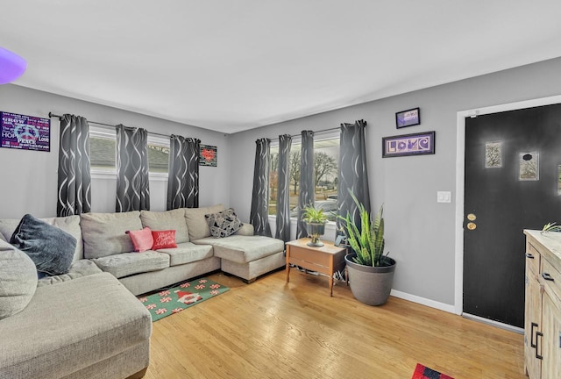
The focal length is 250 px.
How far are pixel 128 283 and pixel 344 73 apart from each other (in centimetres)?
312

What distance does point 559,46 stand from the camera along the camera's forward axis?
188 cm

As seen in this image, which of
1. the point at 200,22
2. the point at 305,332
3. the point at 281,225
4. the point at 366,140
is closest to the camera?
the point at 200,22

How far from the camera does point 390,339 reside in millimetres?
2072

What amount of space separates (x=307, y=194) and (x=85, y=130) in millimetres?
3059

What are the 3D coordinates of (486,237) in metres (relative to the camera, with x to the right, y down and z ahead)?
(1.94, 0.45, 2.33)

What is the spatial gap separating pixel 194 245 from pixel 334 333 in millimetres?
2247

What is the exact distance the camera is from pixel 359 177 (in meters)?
3.14

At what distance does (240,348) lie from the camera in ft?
6.38

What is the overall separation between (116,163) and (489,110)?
4489 mm

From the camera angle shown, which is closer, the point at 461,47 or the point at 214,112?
the point at 461,47

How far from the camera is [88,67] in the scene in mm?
2268

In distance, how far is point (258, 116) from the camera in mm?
3773

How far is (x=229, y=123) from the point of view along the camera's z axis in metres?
4.18

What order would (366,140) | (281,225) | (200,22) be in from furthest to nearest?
(281,225) → (366,140) → (200,22)

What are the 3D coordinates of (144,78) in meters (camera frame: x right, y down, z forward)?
(-1.38, -1.12, 2.51)

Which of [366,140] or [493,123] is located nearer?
[493,123]

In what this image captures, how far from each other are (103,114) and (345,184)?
11.2 ft

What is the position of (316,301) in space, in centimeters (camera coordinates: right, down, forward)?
(40, 125, 277)

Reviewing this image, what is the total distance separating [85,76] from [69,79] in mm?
224

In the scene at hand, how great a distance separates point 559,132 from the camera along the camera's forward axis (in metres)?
2.02

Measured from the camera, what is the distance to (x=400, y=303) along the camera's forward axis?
2.73 metres
